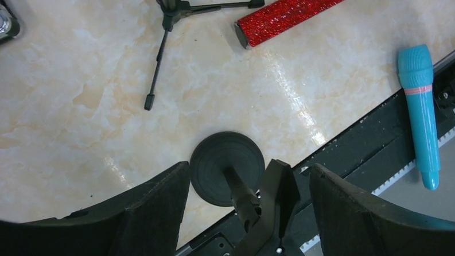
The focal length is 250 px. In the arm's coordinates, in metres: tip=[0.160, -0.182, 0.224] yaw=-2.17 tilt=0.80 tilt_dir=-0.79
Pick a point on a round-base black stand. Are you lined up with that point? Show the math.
Round-base black stand: at (227, 150)
Going straight down, the gripper lands at: (219, 139)
Gap right in the image ≈ 0.011 m
Gap up in the image ≈ -0.017 m
Image right, in the arm's axes = (cos(yaw), sin(yaw)) = (cos(-2.17), sin(-2.17)) = (-0.564, -0.826)
Image up, in the arm's axes = (-sin(yaw), cos(yaw)) = (0.826, -0.564)
Move = gap right * image right + gap up * image up = 0.011 * (-0.564, -0.826) + (-0.017) * (0.826, -0.564) = (-0.020, 0.001) m
Target = tip + move = (0.160, -0.182) + (-0.020, 0.001) = (0.140, -0.181) m
Distance to move = sqrt((-0.020)^2 + 0.001^2) = 0.02002 m
Lined up (within 0.02 m)? 0.02002 >= 0.02, so no
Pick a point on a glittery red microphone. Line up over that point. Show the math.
Glittery red microphone: at (286, 12)
Going straight down, the gripper lands at: (219, 139)
Gap right in the image ≈ 0.087 m
Gap up in the image ≈ 0.167 m
Image right, in the arm's axes = (cos(yaw), sin(yaw)) = (cos(-2.17), sin(-2.17)) = (-0.564, -0.826)
Image up, in the arm's axes = (-sin(yaw), cos(yaw)) = (0.826, -0.564)
Move = gap right * image right + gap up * image up = 0.087 * (-0.564, -0.826) + 0.167 * (0.826, -0.564) = (0.089, -0.166) m
Target = tip + move = (0.160, -0.182) + (0.089, -0.166) = (0.249, -0.348) m
Distance to move = sqrt(0.089^2 + (-0.166)^2) = 0.188 m
Already lined up (within 0.02 m)? 0.188 >= 0.02, so no
